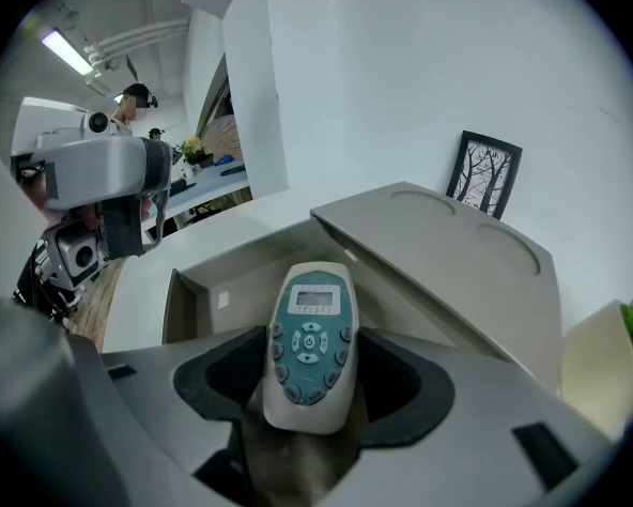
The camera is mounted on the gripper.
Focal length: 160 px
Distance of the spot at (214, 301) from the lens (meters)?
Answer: 0.14 m
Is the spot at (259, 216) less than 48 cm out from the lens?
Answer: Yep
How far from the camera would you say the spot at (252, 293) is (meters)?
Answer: 0.15 m
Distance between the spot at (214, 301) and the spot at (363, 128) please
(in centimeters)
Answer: 48 cm
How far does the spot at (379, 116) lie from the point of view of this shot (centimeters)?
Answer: 30 cm
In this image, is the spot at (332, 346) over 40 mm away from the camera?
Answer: Yep
